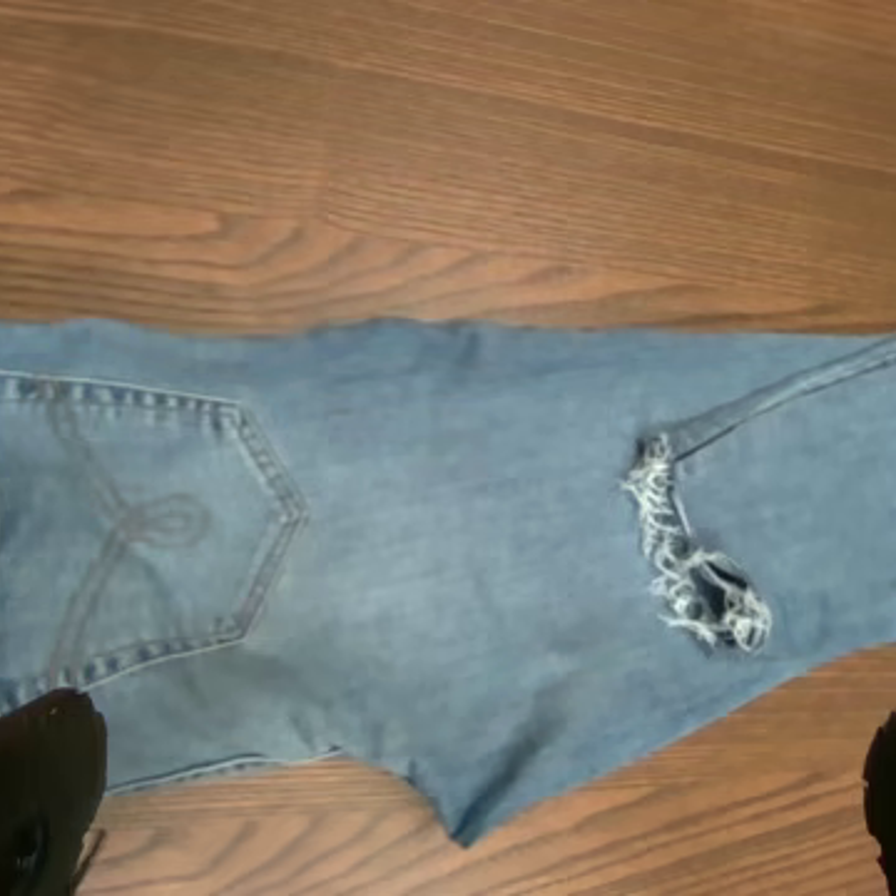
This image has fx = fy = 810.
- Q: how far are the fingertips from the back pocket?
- approximately 316 millimeters
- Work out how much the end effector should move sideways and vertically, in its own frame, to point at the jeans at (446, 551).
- 22 millimeters to the left and 155 millimeters down
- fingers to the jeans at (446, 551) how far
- approximately 318 millimeters
